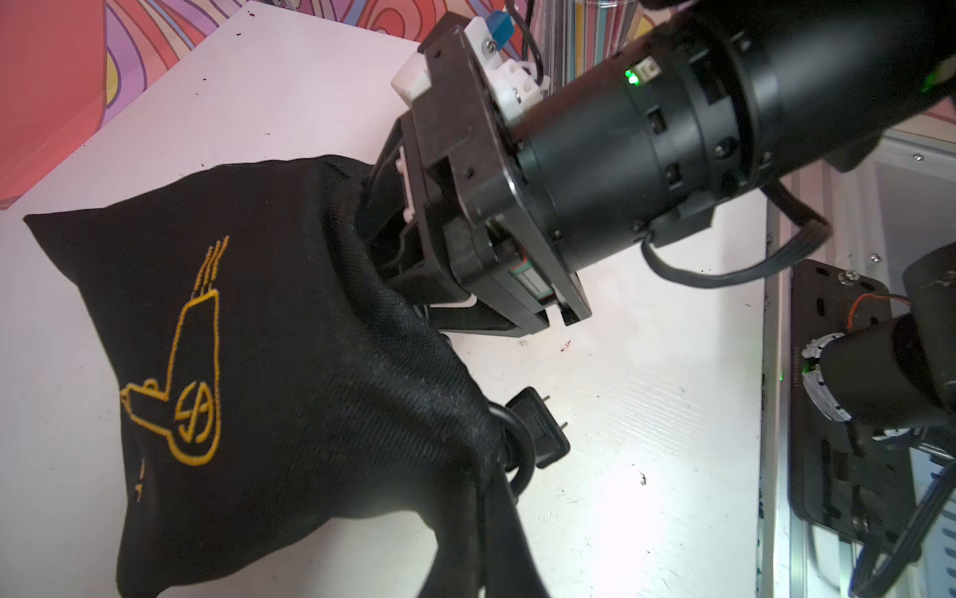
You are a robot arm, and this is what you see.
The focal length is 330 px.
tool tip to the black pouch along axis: 3.5 centimeters
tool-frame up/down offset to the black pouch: Up 1.8 centimeters
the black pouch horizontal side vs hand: Left
